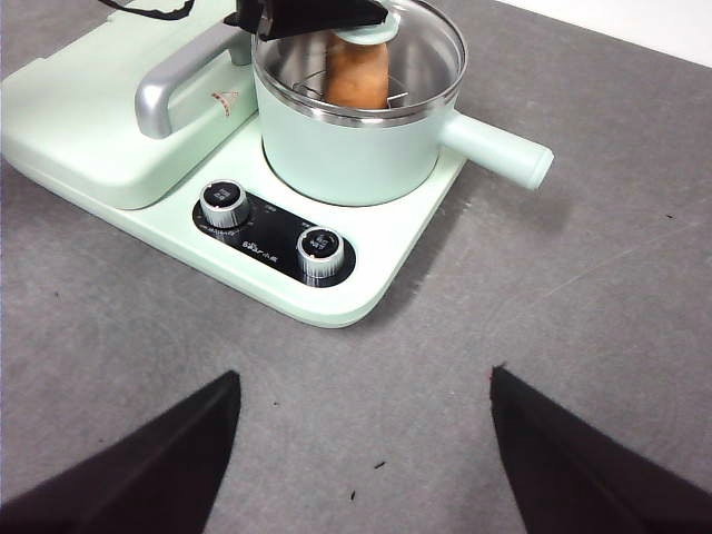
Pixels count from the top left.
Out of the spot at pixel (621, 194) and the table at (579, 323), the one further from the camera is the spot at pixel (621, 194).
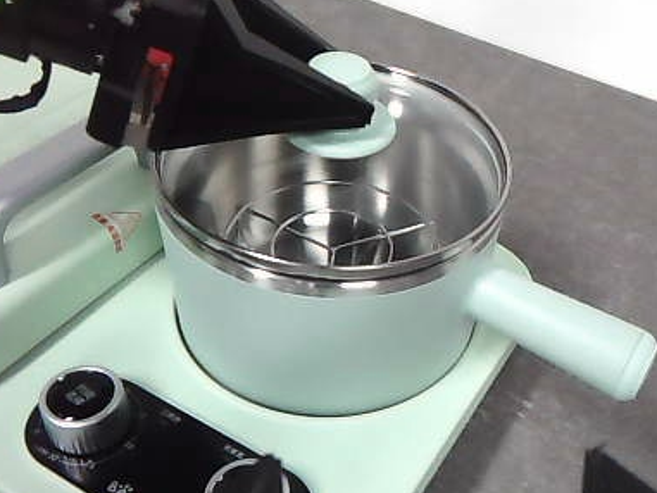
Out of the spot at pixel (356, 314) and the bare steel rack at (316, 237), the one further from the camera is the bare steel rack at (316, 237).
